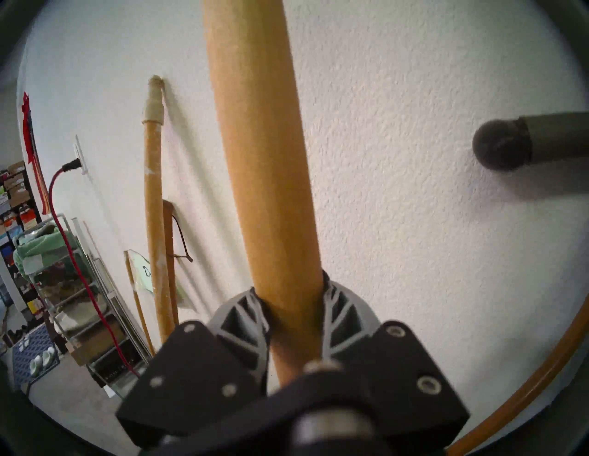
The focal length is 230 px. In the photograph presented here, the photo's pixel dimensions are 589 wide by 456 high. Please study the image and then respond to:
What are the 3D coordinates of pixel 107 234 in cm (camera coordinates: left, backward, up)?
(60.1, -66.2, -3.4)

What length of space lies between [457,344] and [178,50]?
0.52m

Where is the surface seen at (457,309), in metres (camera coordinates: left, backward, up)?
(-0.184, -0.223, -0.095)

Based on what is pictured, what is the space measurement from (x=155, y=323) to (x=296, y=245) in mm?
928

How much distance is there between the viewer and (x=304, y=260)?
0.10 m

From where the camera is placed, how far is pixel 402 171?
19.9cm

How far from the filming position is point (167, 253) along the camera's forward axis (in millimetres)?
369

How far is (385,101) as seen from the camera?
183mm

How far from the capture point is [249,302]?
10.1 cm

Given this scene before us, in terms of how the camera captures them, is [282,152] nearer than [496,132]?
Yes

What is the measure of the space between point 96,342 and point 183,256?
1023 mm

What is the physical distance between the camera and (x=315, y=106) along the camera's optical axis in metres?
0.21

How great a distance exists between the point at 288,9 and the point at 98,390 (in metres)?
1.80

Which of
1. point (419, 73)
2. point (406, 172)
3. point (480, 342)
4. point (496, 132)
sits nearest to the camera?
point (496, 132)

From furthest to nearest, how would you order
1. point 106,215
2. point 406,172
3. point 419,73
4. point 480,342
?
1. point 106,215
2. point 480,342
3. point 406,172
4. point 419,73

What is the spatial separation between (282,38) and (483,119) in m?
0.18

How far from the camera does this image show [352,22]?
166mm

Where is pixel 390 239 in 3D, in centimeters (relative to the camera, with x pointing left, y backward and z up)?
(-10.4, -23.1, -1.6)

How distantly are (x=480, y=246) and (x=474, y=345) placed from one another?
0.453ft

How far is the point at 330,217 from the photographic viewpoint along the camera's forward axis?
255 millimetres

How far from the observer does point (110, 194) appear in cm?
52.8

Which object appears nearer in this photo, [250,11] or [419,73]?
[250,11]
